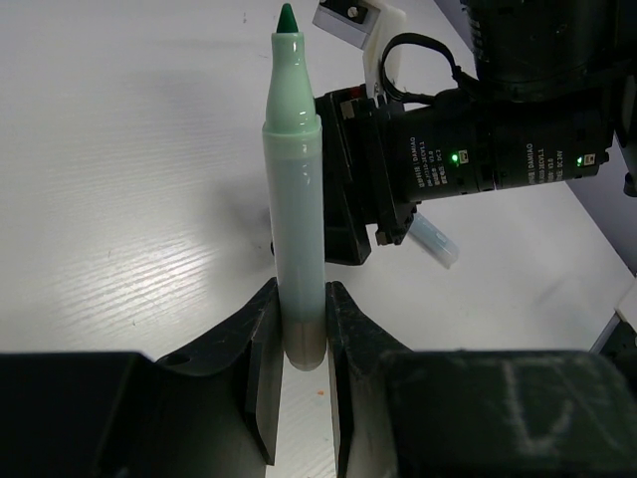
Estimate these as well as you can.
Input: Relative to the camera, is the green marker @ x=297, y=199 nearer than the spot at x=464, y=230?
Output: yes
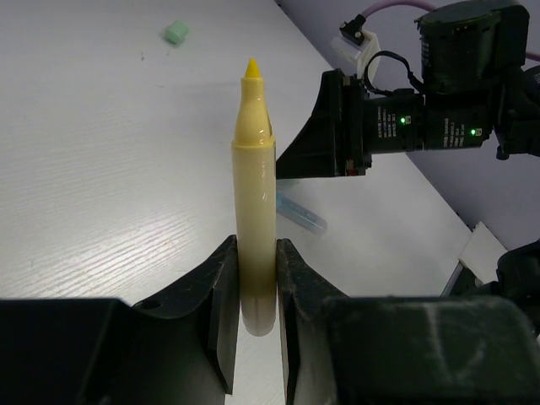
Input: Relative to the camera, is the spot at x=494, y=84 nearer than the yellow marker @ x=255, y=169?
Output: no
